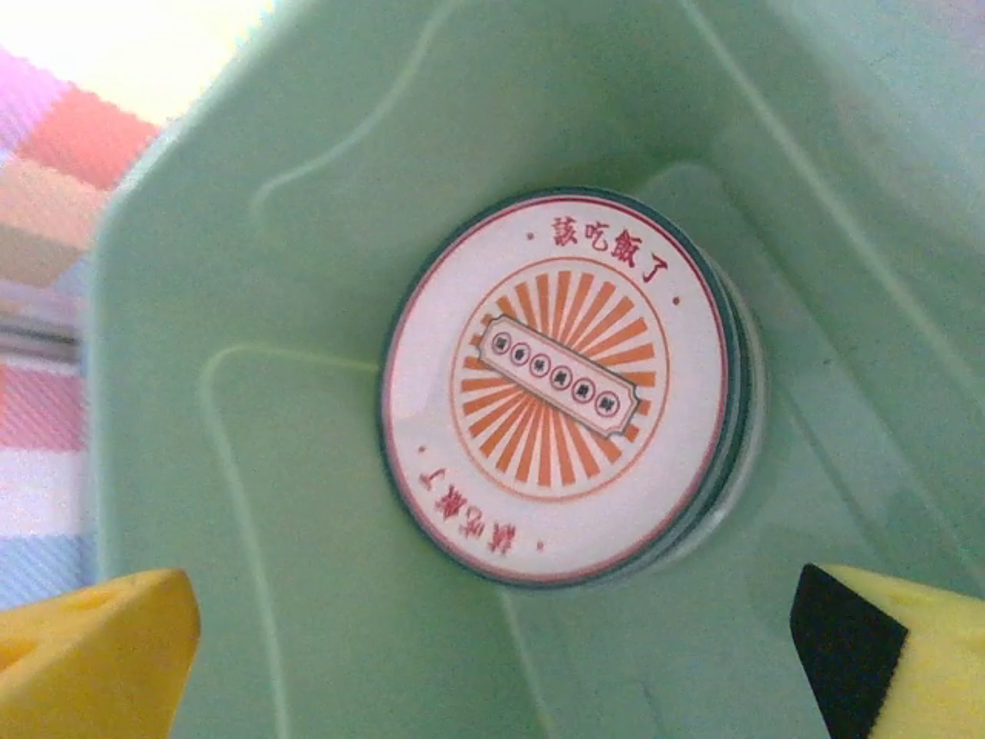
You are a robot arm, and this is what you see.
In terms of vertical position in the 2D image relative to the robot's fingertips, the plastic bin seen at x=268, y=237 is further up.
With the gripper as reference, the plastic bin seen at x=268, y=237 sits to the left.
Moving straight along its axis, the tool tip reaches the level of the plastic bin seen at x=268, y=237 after 19 cm.
